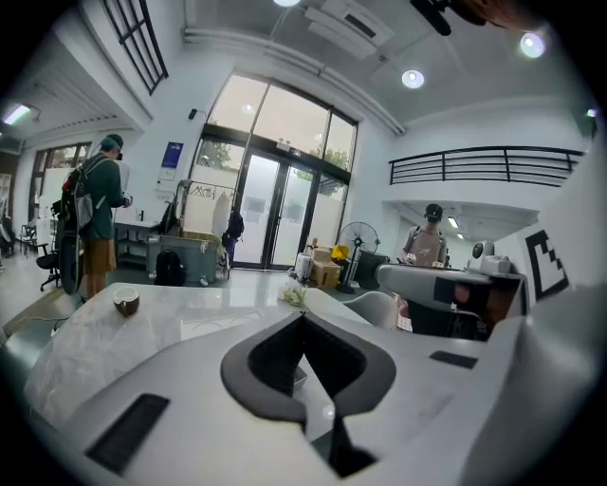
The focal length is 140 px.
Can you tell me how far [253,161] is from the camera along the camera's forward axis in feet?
8.366

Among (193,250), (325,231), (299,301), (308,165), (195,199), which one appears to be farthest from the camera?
(325,231)

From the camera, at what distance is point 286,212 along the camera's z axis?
9.981 feet

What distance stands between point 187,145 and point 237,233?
1.791 meters

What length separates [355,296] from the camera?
268.0 cm

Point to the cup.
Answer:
(126,302)

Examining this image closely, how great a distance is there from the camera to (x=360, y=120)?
3.226 m

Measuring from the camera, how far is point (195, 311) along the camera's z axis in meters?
0.435

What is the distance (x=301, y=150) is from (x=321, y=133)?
87.1 centimetres

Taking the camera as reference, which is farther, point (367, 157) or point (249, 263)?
point (367, 157)

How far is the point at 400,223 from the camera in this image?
4.468 meters

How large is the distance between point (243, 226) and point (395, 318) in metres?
2.478

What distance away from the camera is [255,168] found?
8.501 feet

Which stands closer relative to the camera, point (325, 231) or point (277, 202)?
point (277, 202)

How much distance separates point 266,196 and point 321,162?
1.543 meters

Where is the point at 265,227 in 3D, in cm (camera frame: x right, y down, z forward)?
(-75.7, -33.5, 289.9)

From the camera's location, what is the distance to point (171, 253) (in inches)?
59.36

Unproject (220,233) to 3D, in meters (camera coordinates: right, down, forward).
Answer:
(-1.346, -0.159, 2.196)
